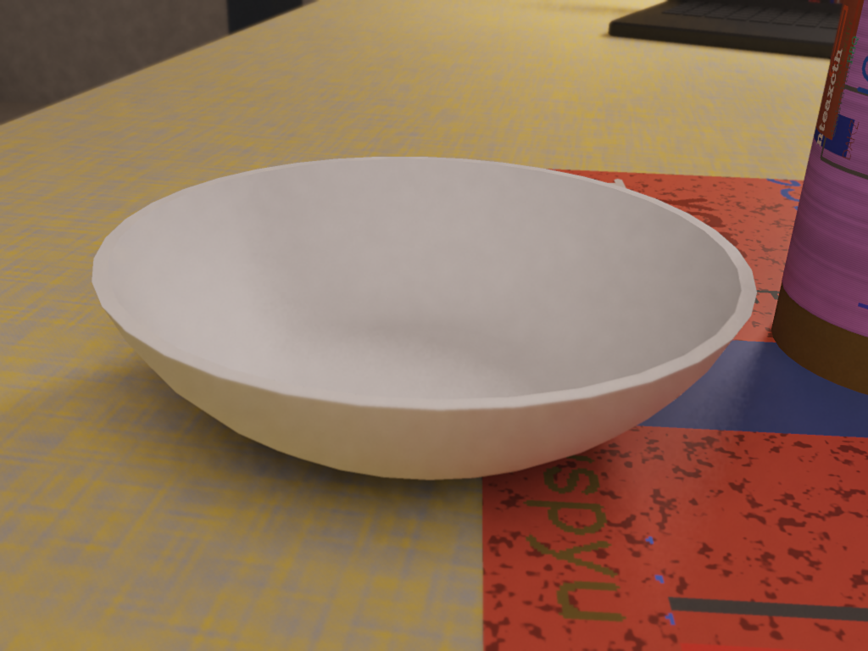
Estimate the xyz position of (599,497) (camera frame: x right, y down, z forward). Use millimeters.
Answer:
(34, 35, 183)

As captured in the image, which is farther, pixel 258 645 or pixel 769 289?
pixel 769 289

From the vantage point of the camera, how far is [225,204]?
9.36 inches

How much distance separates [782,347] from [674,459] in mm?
68

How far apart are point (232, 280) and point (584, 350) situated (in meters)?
0.09

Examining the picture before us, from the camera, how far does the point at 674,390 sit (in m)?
0.16

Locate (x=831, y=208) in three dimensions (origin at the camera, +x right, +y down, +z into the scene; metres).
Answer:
(0.097, -0.028, 0.220)

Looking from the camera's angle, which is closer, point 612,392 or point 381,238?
point 612,392

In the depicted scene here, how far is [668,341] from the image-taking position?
20.6 centimetres

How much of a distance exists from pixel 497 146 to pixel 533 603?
302 millimetres

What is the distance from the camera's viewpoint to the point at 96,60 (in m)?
4.16

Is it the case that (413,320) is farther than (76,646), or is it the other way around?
(413,320)

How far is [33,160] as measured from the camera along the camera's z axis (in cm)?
38.1

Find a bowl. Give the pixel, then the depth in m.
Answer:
(423,309), 0.251 m

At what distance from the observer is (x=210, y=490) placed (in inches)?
7.15

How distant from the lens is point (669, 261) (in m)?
0.22

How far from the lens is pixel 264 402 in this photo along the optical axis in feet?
0.48

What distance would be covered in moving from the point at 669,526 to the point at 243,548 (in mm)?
81
